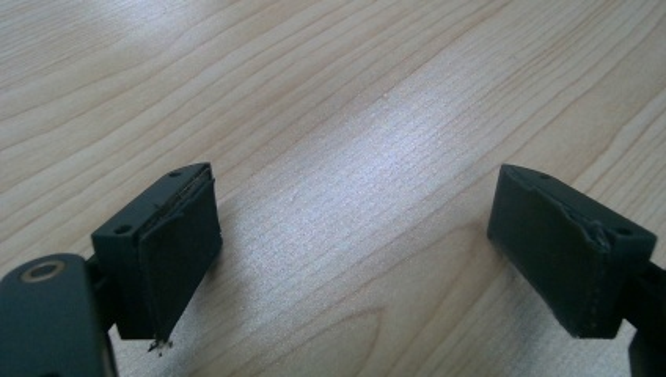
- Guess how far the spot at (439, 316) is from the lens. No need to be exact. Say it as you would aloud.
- Four inches.
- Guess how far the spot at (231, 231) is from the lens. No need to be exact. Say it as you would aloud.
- Four inches.
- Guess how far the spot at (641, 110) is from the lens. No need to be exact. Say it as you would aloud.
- Five inches.
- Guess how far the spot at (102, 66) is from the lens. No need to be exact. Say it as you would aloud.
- Five inches.
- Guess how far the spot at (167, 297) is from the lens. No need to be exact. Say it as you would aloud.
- Three inches.
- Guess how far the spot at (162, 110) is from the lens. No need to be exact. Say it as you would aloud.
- Five inches.
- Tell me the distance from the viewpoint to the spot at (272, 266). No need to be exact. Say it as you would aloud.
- Four inches.
